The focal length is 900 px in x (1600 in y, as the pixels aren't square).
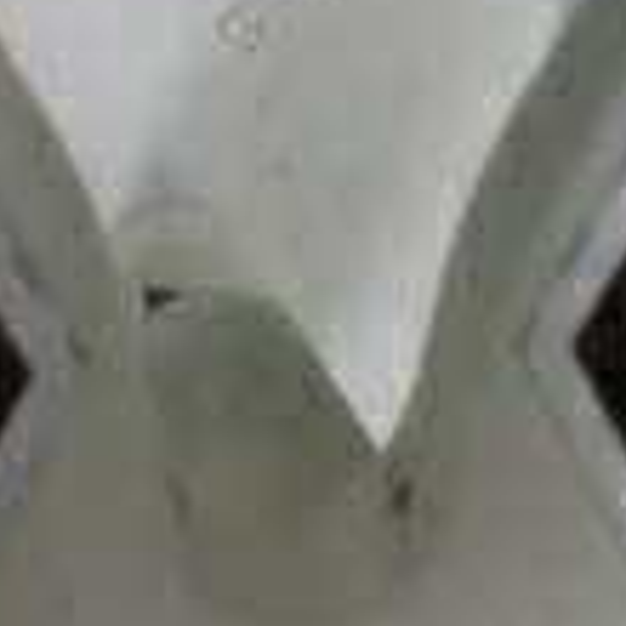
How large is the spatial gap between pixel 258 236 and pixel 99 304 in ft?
0.385

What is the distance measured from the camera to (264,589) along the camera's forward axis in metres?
0.069

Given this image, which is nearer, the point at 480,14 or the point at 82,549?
the point at 82,549

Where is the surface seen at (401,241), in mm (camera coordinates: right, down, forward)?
(18, -8, 184)

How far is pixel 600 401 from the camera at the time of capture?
64 mm

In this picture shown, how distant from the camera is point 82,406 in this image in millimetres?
59

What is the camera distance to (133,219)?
16.8cm

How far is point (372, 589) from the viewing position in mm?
68

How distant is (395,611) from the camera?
6.7 centimetres

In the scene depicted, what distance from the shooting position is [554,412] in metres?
0.064

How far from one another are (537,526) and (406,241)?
12.0 centimetres

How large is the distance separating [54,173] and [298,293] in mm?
122

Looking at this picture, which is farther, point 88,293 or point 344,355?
point 344,355

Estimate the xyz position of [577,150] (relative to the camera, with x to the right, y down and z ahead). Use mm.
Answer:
(17, -6, 62)

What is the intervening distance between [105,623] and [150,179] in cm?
11.2

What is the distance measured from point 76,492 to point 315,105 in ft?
0.397

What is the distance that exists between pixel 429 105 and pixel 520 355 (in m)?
0.122

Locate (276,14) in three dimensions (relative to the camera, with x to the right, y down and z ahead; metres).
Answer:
(-0.007, -0.032, 0.172)

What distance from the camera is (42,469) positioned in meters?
0.059

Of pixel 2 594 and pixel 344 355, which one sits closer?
pixel 2 594

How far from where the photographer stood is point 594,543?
2.62 inches
